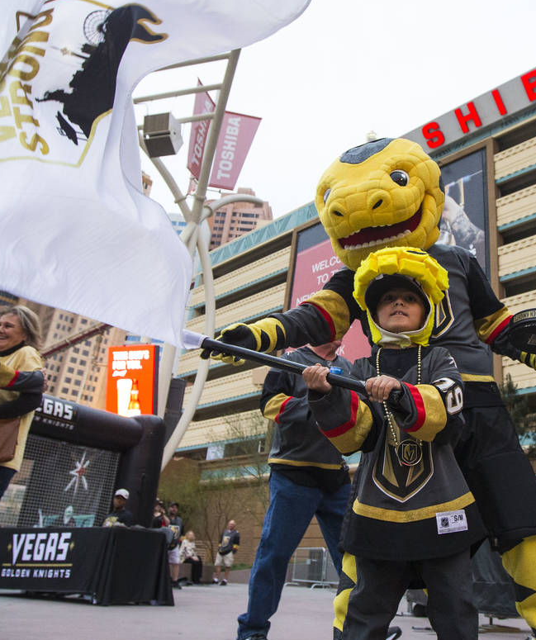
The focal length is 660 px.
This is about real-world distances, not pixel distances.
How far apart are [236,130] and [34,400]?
1081cm

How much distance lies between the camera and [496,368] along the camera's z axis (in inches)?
953

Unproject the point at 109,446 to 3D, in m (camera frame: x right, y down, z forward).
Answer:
(-2.09, 1.67, 8.75)

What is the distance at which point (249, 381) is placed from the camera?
37197mm

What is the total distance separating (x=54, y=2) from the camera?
2562mm

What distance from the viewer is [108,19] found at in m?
2.60

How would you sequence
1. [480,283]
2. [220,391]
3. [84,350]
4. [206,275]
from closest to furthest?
[480,283], [206,275], [220,391], [84,350]

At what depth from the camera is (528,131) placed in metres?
27.7

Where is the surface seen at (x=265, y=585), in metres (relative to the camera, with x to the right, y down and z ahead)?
(-0.01, 1.22, 3.06)

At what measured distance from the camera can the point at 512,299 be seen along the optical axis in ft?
83.1

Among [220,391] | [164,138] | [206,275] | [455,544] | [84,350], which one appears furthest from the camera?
[84,350]

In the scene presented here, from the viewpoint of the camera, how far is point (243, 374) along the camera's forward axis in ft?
125

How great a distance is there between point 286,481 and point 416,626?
3117 millimetres

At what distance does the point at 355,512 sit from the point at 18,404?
1.93 meters

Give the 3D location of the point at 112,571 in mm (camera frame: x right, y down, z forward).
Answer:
(-1298, 2105, 5572)

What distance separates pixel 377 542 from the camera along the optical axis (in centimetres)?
172

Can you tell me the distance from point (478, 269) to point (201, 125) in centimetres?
1058

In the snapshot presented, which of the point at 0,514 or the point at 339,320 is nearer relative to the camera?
the point at 339,320

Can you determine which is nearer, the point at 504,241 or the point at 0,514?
the point at 0,514

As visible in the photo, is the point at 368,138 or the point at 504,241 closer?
the point at 368,138

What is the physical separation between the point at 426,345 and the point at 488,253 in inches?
1001

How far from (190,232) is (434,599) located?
8.38 m

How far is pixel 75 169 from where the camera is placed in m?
2.15
